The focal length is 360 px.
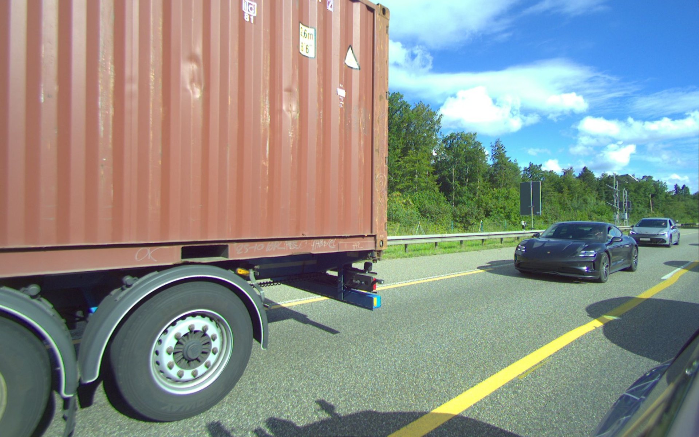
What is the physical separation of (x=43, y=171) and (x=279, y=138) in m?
1.59

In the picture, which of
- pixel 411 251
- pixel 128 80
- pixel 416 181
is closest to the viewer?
pixel 128 80

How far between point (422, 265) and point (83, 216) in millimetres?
9430

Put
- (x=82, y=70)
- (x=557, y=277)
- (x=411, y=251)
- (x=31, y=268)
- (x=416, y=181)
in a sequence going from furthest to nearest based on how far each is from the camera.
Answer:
1. (x=416, y=181)
2. (x=411, y=251)
3. (x=557, y=277)
4. (x=82, y=70)
5. (x=31, y=268)

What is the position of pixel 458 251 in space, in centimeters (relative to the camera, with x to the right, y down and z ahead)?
(474, 150, 1508)

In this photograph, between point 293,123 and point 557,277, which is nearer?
point 293,123

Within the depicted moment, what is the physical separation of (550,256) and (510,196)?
35902 mm

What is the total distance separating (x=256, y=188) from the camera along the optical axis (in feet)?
9.76

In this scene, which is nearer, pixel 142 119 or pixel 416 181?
pixel 142 119

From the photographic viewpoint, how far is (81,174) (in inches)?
87.1

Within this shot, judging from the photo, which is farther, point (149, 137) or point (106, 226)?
point (149, 137)

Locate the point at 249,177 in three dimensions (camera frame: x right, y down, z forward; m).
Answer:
(-0.77, -0.29, 2.93)

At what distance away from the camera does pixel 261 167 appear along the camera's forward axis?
3.01m

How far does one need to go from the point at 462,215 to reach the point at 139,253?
32856 mm

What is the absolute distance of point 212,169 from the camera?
2.78 metres

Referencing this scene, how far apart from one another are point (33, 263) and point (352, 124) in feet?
8.94

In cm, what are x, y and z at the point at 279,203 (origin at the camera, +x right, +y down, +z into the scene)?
(-57, -9, 314)

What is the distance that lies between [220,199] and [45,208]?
1069mm

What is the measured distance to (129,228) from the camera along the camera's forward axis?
2382mm

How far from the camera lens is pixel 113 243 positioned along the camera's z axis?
2318 mm

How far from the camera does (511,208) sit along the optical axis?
3930 cm

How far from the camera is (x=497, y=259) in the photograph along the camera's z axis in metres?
12.3

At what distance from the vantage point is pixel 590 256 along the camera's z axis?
27.3 ft
